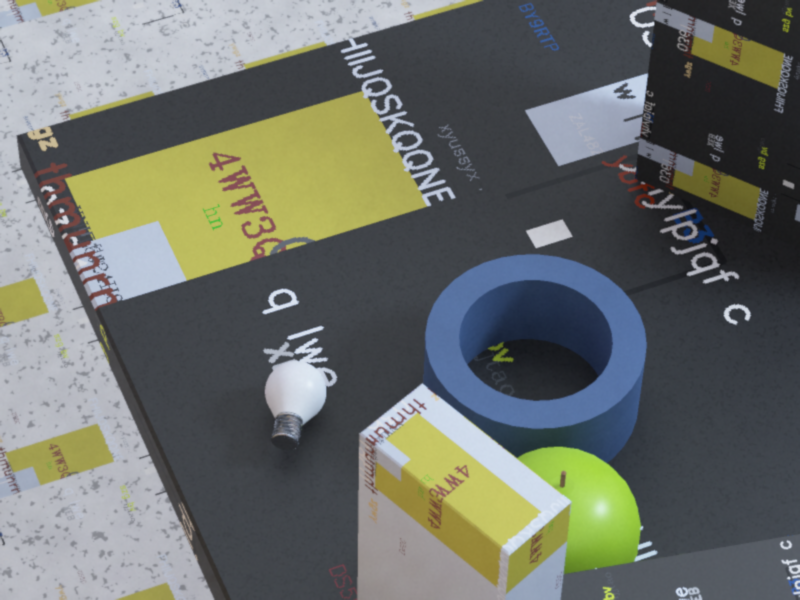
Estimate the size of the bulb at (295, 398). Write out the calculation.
Physical size ≈ 4.4 cm
Edge pixels: (295, 361), (295, 447)
Size in the image = 447 - 361 = 86 px
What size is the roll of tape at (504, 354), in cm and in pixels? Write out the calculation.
Physical size ≈ 10.7 cm
Edge pixels: (425, 350), (644, 362)
Size in the image = √((644 - 425)² + (362 - 350)²) = 219 px
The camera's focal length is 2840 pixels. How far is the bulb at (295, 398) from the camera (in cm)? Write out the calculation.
Depth = focal length × physical size / size in the image = 2840 × 4.4 / 86 = 145.3 cm
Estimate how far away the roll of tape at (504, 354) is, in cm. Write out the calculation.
Depth = focal length × physical size / size in the image = 2840 × 10.7 / 219 = 138.8 cm
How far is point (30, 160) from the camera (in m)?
1.533
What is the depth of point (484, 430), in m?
1.378
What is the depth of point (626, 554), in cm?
132.2
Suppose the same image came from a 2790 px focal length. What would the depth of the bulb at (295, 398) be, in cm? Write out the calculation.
Depth = focal length × physical size / size in the image = 2790 × 4.4 / 86 = 142.7 cm
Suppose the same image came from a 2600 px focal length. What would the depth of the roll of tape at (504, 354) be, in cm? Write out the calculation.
Depth = focal length × physical size / size in the image = 2600 × 10.7 / 219 = 127.0 cm
